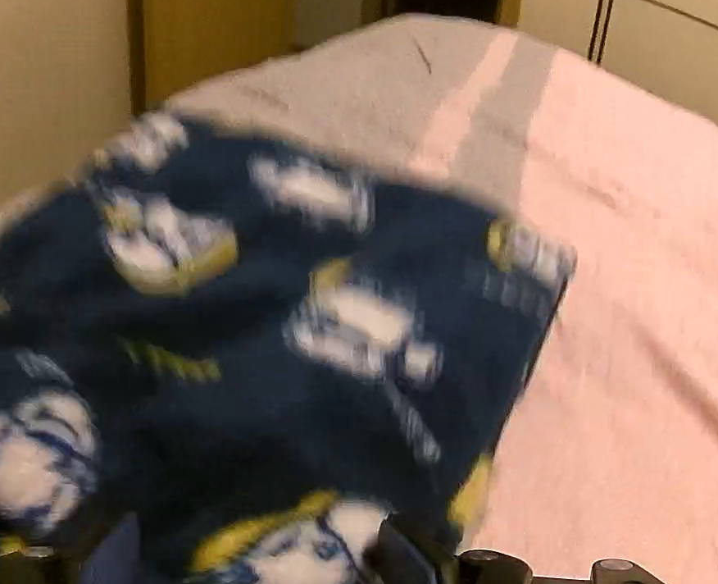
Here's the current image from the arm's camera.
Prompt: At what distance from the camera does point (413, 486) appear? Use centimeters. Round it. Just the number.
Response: 17

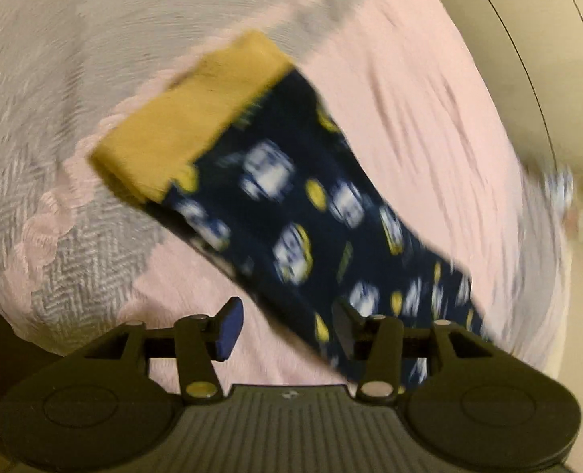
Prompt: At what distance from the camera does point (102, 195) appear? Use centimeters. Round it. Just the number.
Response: 20

